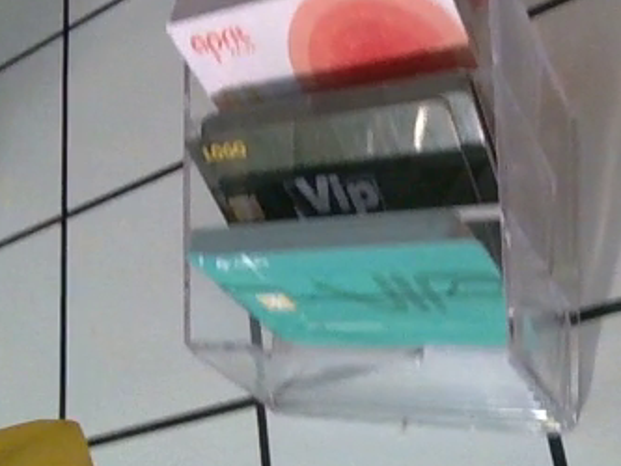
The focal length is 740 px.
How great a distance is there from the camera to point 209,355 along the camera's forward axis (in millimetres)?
277

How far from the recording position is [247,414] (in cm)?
26.4

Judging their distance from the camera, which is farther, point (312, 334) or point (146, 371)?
point (146, 371)

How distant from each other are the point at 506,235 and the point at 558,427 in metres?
0.066

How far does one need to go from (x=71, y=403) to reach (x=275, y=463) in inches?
4.15

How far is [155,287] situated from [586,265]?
0.171m

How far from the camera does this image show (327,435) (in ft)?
0.800

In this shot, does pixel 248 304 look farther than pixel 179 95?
No

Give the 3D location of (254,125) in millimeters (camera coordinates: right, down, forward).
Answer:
(-15, -30, 207)

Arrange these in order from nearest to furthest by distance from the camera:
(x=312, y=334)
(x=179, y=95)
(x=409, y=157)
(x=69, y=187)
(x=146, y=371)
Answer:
(x=409, y=157), (x=312, y=334), (x=146, y=371), (x=179, y=95), (x=69, y=187)

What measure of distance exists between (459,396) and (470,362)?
0.010m

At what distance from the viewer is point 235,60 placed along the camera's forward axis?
210 mm

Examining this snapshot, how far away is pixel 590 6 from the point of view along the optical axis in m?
0.219

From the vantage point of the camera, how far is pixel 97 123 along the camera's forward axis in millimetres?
349

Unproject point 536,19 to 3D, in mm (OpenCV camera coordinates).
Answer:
(74, -70, 230)

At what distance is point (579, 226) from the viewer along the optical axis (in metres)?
0.206

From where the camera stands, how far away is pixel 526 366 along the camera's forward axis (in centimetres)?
17.4

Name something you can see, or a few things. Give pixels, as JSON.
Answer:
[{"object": "clear tray", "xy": [528, 196]}]
